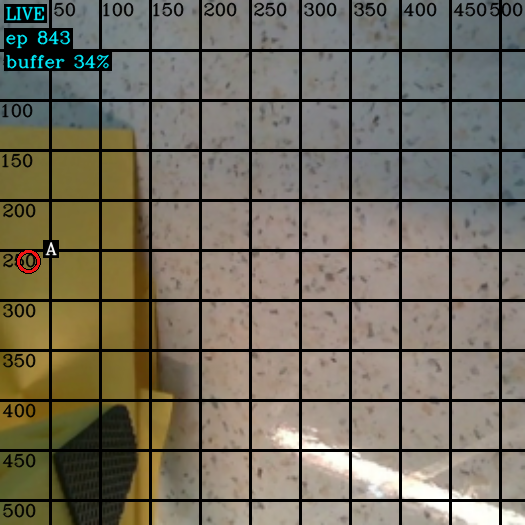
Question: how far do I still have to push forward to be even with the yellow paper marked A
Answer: Close to 9.6 cm.

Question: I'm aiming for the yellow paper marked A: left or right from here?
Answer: I'd say left.

